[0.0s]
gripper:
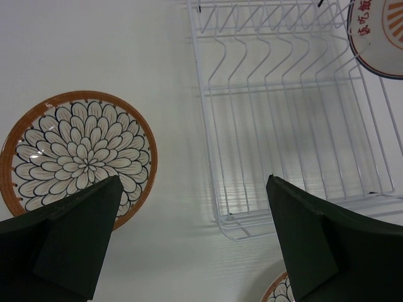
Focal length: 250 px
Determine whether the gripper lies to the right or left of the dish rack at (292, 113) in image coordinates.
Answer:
left
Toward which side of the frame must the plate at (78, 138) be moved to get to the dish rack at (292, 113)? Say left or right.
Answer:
right
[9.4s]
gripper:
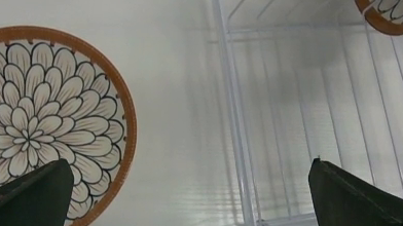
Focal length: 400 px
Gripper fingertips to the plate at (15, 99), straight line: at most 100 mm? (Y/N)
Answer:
N.
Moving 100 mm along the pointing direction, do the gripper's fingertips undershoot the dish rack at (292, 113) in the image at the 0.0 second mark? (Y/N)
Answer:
Y.
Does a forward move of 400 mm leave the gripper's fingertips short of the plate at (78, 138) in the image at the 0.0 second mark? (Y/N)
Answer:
N.
